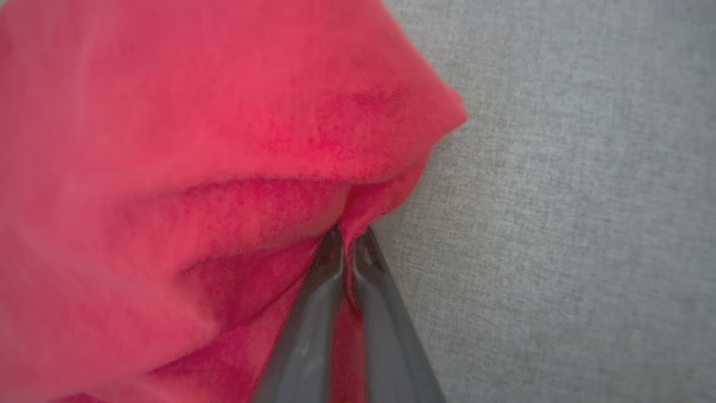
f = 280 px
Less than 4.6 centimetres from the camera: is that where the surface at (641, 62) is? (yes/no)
No
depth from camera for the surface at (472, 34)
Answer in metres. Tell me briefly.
The surface at (472, 34) sits 0.103 metres from the camera.
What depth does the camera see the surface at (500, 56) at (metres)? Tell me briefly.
The camera sees the surface at (500, 56) at a depth of 0.100 metres.
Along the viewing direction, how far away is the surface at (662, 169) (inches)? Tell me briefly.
From the lens, the surface at (662, 169) is about 3.3 inches away.
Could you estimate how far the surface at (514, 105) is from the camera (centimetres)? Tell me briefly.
Seen from the camera, the surface at (514, 105) lies at a depth of 9.6 centimetres.
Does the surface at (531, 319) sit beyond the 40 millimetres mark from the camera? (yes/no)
Yes
